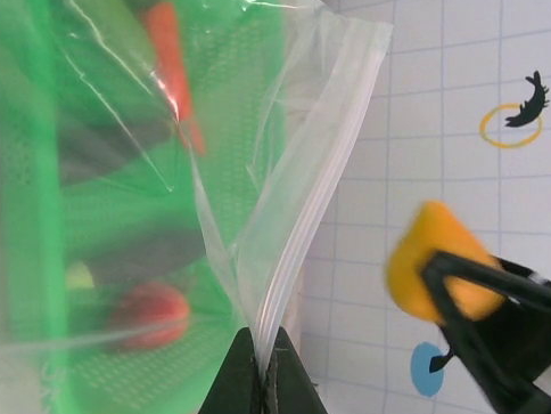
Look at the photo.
Estimate the camera's range to the zip-top bag at x=97, y=57. (in centimetres) Use a full sentence.
=> The zip-top bag at x=97, y=57 sits 34.8 centimetres from the camera.
Can you tell how far point x=159, y=364 is from the camera in centimetres? Use a full sentence.
=> In camera coordinates, point x=159, y=364 has a depth of 36.2 centimetres.
Between point x=228, y=404 and the zip-top bag at x=97, y=57, how far is it in centimetres? Use a full sentence.
=> The distance separating the zip-top bag at x=97, y=57 and point x=228, y=404 is roughly 34.8 centimetres.
Hey, which is nearer the camera, point x=304, y=384 or point x=129, y=108? Use a full sentence.
=> When point x=304, y=384 and point x=129, y=108 are compared by distance to the camera, the closer is point x=304, y=384.
Checking: how far is point x=159, y=364 from point x=123, y=139 in centimetres? Use a full sentence.
=> From point x=159, y=364 to point x=123, y=139 it is 18.9 centimetres.
